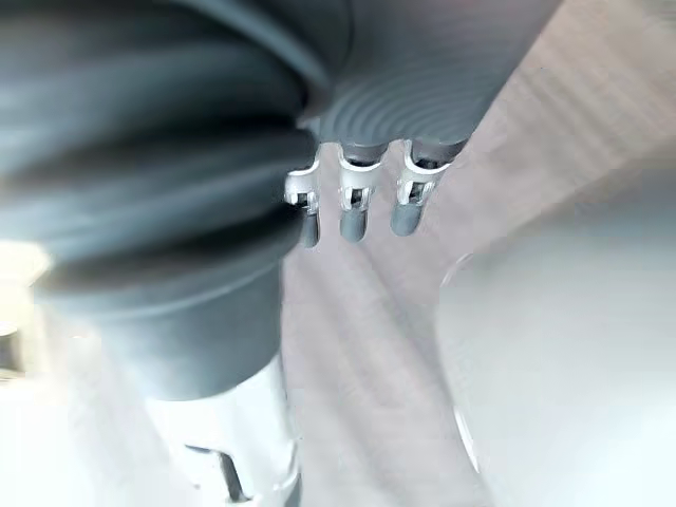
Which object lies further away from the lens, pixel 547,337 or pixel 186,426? Pixel 547,337.
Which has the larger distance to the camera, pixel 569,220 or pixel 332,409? Pixel 332,409.
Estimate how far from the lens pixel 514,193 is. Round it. 0.56 m.
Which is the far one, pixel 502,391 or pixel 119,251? Pixel 502,391.
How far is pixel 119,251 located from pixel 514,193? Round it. 0.63 m.
